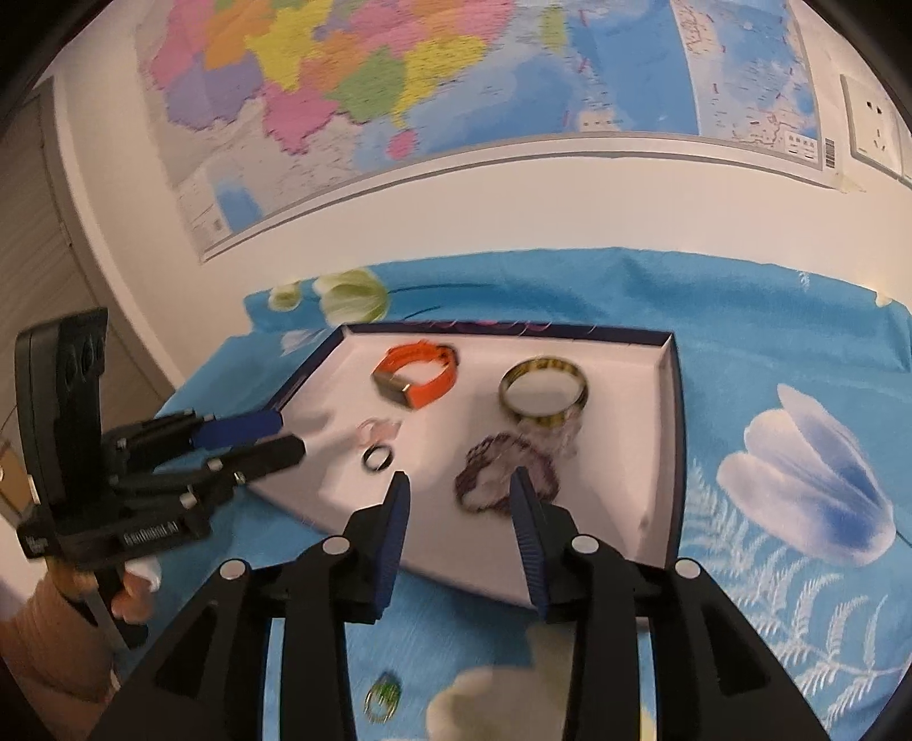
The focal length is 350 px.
- far object the orange watch vs the blue flowered cloth: The orange watch.
- the orange watch grip opening: 6.4 cm.
- estimated 3D distance, the blue flowered cloth at x=485, y=664 to the orange watch at x=410, y=394: 17.9 cm.
